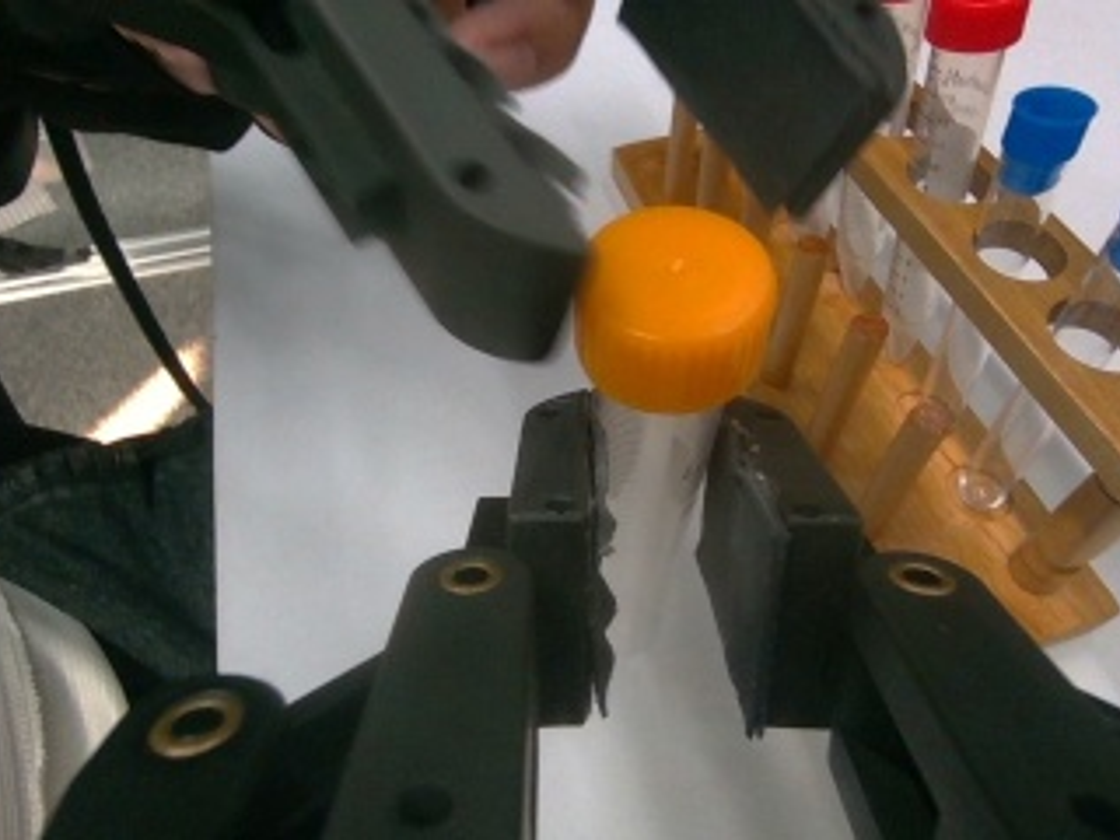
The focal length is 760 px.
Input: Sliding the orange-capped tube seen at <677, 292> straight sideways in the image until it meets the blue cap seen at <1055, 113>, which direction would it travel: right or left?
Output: right
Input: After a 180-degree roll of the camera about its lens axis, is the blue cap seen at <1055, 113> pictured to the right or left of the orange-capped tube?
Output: left
